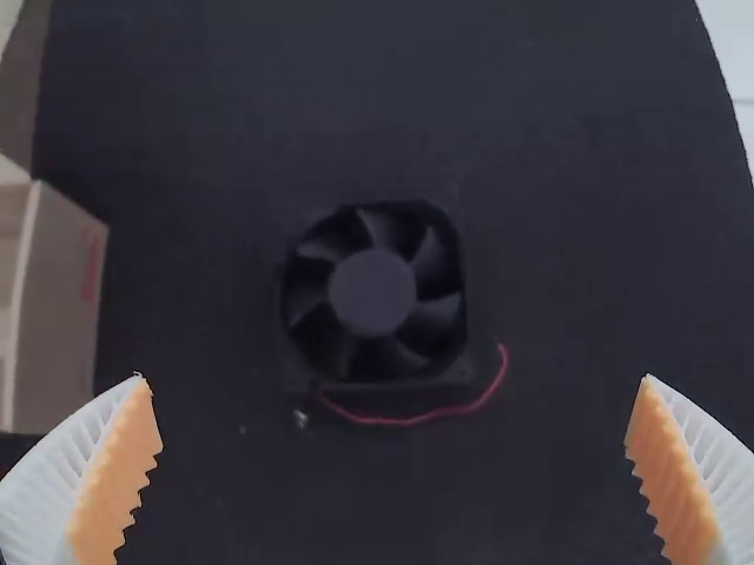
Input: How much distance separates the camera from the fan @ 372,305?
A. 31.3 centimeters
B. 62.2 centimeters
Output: A
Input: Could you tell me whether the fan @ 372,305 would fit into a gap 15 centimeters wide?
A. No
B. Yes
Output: B
